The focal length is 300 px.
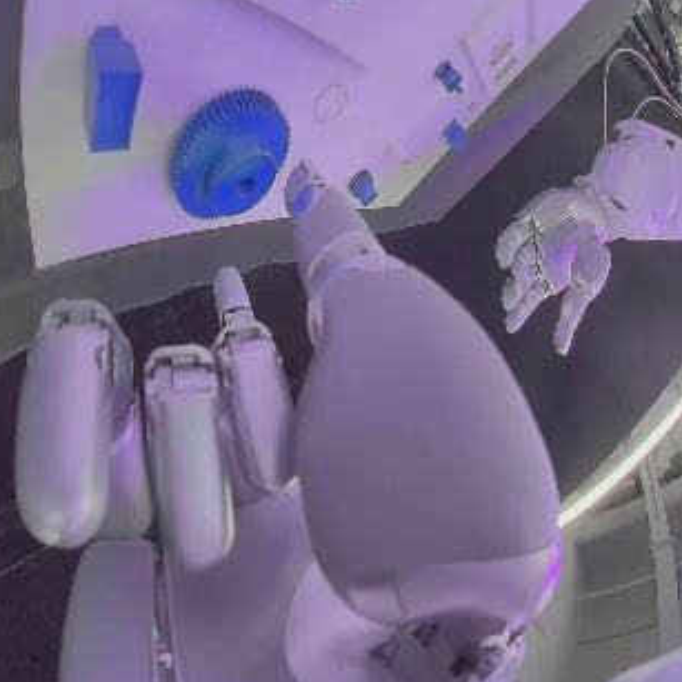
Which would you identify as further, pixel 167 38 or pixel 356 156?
pixel 356 156

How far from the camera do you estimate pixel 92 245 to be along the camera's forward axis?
11.4 centimetres

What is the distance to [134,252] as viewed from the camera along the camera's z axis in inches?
5.66

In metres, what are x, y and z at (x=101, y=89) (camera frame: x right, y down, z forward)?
(-0.058, -0.049, 0.048)

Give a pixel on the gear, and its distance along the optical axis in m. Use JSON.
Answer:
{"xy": [229, 149], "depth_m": 0.111}

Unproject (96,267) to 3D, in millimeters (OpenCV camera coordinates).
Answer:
(-135, -31, 129)

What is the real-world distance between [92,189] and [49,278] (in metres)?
0.057

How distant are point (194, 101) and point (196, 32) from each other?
0.026m

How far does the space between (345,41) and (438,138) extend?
229 millimetres

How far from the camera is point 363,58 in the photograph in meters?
0.119

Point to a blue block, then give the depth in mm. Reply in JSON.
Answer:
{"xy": [114, 89], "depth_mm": 51}

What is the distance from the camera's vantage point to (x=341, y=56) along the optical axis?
122 millimetres

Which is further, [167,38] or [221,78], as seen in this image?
[221,78]

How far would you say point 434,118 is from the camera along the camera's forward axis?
245 mm

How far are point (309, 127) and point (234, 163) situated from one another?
2.57 inches

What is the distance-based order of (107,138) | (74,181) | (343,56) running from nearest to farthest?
(107,138) < (74,181) < (343,56)

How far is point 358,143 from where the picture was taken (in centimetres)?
20.3

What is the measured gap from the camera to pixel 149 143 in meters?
0.096

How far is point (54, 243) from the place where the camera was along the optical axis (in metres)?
0.094
